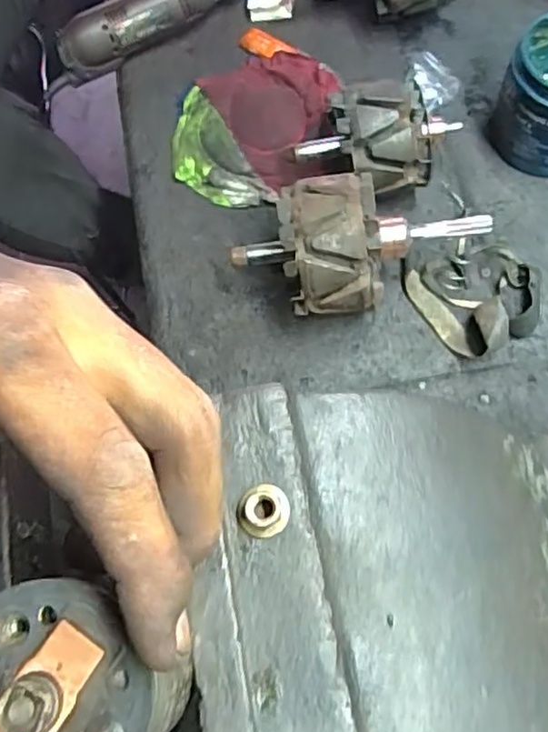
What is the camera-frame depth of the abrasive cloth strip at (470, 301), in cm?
51.4
